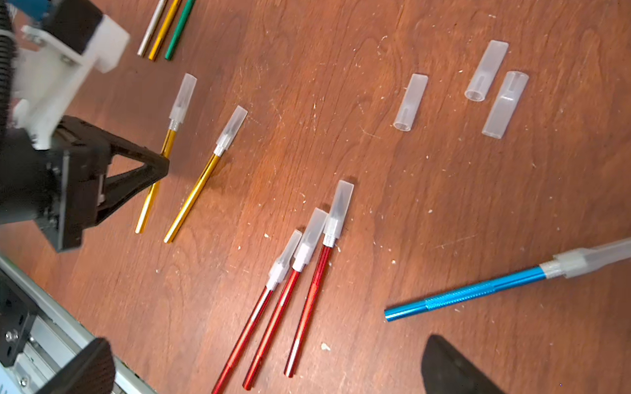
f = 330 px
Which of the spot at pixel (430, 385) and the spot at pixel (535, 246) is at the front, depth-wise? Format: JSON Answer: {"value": "spot at pixel (430, 385)"}
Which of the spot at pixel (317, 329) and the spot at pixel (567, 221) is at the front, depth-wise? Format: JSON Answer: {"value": "spot at pixel (567, 221)"}
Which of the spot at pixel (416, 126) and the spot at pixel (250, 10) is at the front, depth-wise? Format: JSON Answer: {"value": "spot at pixel (416, 126)"}
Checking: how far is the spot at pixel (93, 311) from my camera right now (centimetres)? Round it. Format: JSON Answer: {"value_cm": 33}
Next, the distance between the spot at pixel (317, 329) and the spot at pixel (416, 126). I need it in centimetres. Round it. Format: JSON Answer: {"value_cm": 16}
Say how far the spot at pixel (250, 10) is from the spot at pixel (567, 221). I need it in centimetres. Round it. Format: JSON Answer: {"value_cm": 30}
